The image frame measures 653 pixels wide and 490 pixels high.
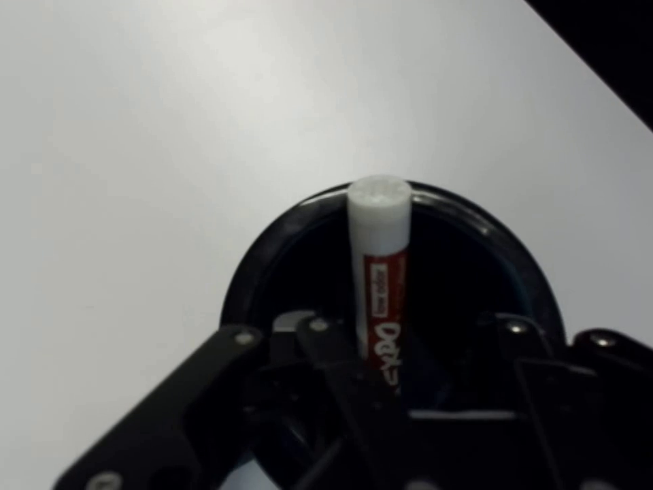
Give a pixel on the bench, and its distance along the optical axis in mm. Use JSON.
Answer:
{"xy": [62, 171], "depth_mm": 251}

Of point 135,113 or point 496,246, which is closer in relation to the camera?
point 496,246

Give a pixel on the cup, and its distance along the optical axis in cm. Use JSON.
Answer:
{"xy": [490, 221], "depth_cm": 15.8}

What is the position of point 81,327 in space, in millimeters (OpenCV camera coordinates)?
(-118, 40, 233)

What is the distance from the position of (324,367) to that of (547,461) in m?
0.042

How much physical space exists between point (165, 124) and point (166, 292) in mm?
89

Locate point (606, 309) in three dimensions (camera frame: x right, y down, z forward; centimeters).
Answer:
(13.0, 3.0, 24.2)

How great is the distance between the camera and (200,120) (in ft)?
0.852

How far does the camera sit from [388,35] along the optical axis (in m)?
0.274

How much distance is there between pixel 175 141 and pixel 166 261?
0.211 ft

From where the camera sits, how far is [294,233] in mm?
157

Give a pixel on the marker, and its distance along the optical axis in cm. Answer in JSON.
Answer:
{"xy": [380, 279], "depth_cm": 15.5}

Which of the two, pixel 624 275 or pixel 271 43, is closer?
pixel 624 275

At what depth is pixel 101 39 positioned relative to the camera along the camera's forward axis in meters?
0.270

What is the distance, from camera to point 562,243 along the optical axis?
9.81 inches

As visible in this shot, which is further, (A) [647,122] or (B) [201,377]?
(A) [647,122]

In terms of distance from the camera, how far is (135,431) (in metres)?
0.087

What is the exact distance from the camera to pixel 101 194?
249 millimetres

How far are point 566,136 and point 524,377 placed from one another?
0.655 ft

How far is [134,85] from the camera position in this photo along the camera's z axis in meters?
0.263
